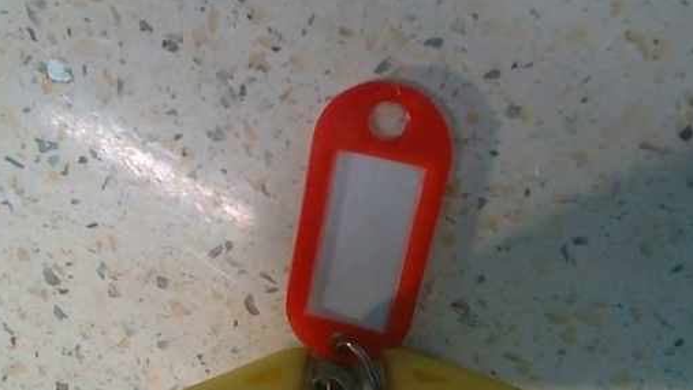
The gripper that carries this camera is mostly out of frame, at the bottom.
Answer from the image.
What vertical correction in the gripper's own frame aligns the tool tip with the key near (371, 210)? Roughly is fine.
up 3 cm
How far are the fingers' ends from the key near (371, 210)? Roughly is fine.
3 cm
